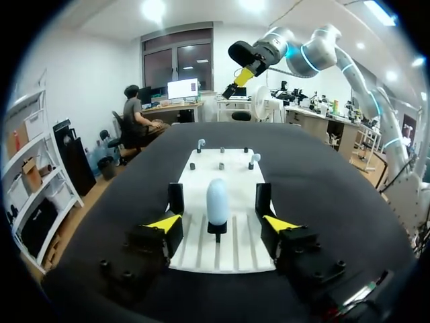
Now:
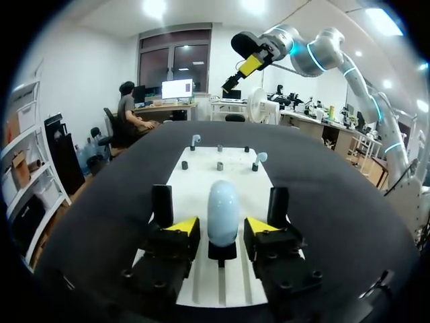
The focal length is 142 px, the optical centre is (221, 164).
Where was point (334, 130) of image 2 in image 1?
[339, 124]
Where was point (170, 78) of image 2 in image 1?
[176, 78]
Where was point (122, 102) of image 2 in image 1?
[129, 105]
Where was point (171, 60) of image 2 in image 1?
[175, 61]
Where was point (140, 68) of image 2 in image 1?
[145, 70]
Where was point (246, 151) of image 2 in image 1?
[246, 151]
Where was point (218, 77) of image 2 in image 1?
[222, 76]
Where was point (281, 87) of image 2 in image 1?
[285, 83]
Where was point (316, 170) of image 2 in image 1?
[309, 167]
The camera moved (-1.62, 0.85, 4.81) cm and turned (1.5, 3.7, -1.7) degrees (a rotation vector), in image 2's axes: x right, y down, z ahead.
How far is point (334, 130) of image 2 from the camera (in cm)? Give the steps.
In image 1: (339, 124)
Lens distortion: too large to triangulate
Estimated depth ≈ 133.2 cm
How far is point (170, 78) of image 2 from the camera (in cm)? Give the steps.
In image 1: (176, 78)
Lens distortion: too large to triangulate
Estimated depth ≈ 238.7 cm
